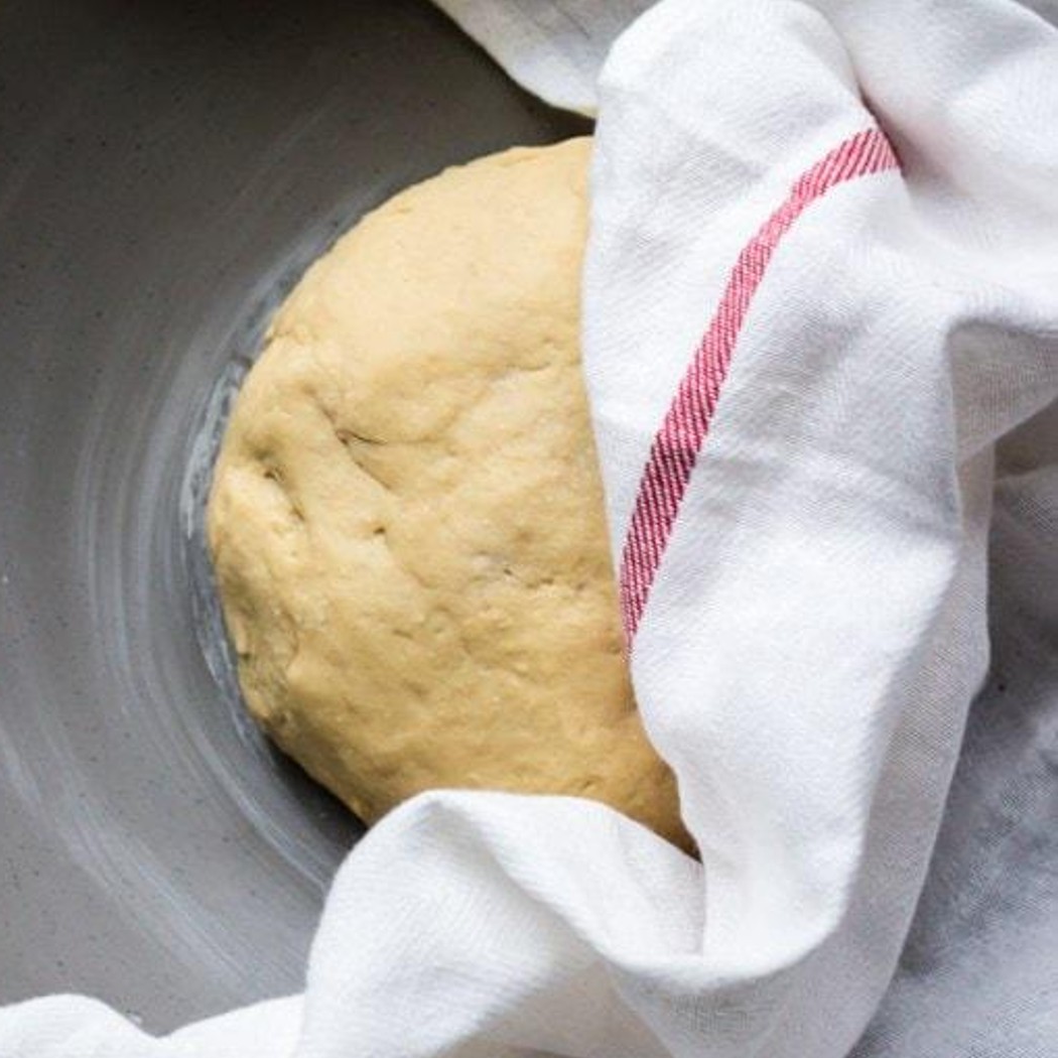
The raw dough at pixel [435, 509] lies at roughly 60.8 cm from the camera.
